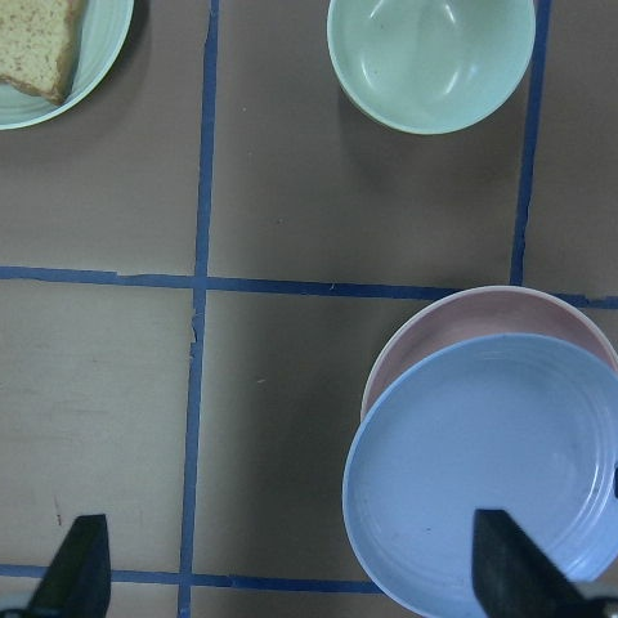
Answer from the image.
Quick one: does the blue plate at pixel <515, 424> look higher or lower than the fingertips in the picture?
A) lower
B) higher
B

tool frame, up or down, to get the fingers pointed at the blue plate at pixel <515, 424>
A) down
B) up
A

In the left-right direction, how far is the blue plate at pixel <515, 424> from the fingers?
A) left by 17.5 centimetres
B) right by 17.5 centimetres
B

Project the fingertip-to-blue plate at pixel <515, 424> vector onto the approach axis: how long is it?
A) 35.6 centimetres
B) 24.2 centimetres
B

